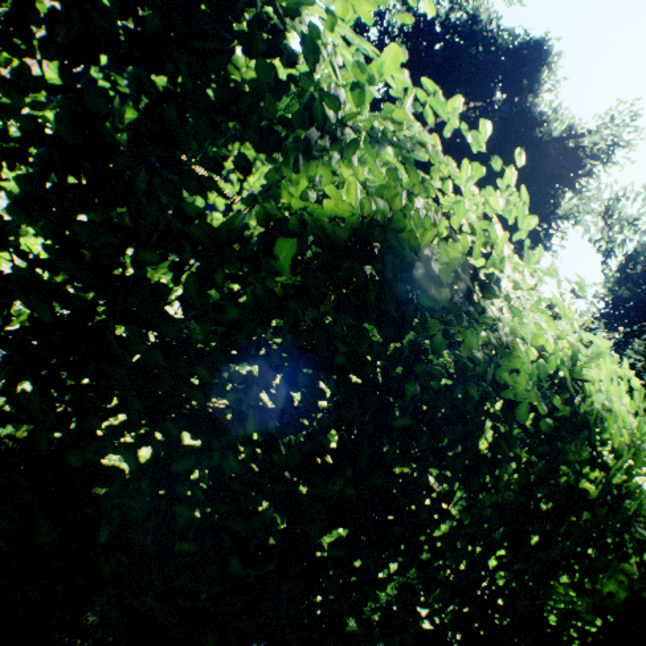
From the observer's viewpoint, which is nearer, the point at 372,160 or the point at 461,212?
the point at 372,160

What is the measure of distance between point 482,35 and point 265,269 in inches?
1415

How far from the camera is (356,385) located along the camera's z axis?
1323 mm

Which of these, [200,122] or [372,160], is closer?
[200,122]

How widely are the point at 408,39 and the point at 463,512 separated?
41.8 metres

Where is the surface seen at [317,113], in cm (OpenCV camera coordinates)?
(-1, -47, 96)

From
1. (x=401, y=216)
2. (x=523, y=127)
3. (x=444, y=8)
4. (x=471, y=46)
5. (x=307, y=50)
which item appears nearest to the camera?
(x=307, y=50)

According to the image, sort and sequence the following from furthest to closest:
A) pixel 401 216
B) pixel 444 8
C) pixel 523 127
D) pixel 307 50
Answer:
pixel 444 8, pixel 523 127, pixel 401 216, pixel 307 50

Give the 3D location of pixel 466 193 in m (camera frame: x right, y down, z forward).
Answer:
(0.44, -0.39, 1.26)

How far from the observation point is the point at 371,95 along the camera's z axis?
3.75 feet

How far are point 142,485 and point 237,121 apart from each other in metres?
0.91

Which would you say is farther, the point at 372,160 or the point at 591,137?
the point at 591,137

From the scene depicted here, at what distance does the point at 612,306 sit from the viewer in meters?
26.6

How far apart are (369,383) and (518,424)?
1.94 feet

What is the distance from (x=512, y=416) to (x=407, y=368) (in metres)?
0.58

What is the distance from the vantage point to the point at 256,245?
200 centimetres

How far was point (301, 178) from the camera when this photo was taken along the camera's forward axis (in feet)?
3.81

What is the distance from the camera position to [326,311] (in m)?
1.34

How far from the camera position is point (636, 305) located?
26094 mm

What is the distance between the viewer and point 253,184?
2.25m

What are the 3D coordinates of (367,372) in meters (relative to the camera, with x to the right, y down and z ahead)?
(0.14, 0.16, 1.32)

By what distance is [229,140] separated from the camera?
1885mm

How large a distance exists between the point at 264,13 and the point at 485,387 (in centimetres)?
115
